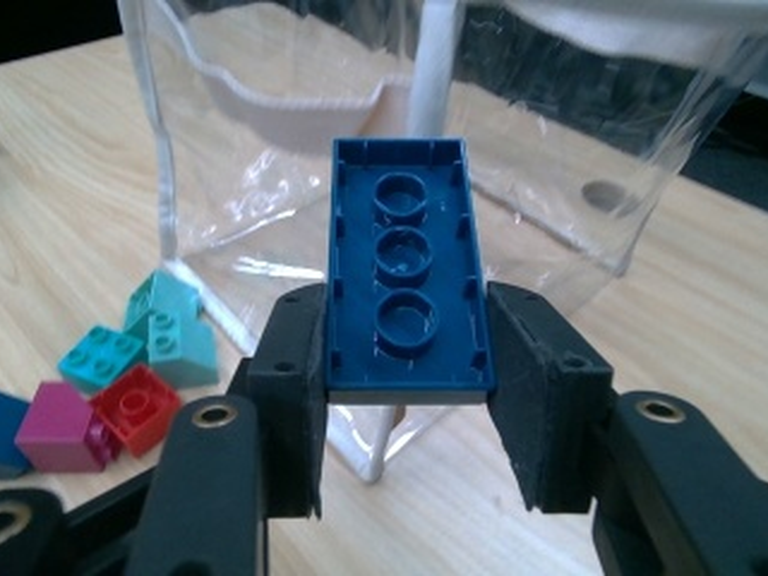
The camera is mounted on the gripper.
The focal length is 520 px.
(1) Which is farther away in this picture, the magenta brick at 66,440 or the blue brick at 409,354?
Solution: magenta brick
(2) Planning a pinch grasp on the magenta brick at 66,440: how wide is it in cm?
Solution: 3.4
